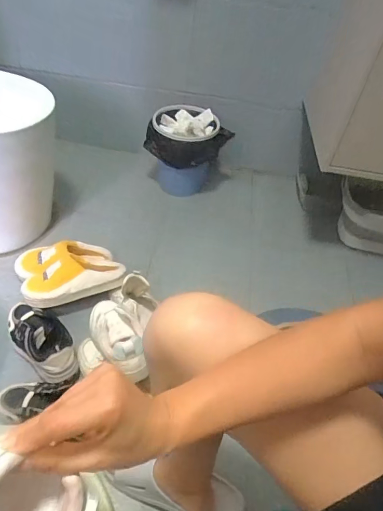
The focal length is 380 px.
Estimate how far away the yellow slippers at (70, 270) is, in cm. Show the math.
Endpoints: (21, 294), (122, 264)
True size ≈ 27.1 cm
Apparent size = √((122 − 21)² + (294 − 264)²) = 105 px
Distance = focal length × true size / apparent size = 380 × 27.1 / 105 = 98.1 cm
